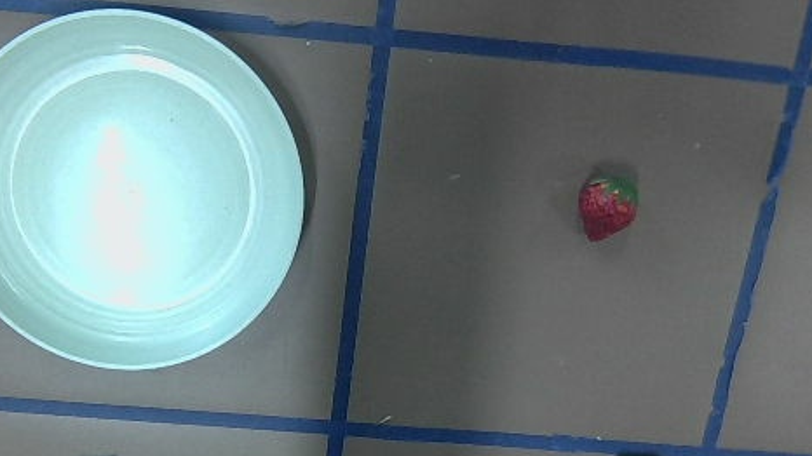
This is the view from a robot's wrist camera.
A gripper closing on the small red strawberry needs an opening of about 3.0 cm.
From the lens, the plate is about 46.0 cm away.
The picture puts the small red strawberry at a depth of 45.0 cm.
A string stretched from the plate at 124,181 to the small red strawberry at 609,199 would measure 27.0 cm.
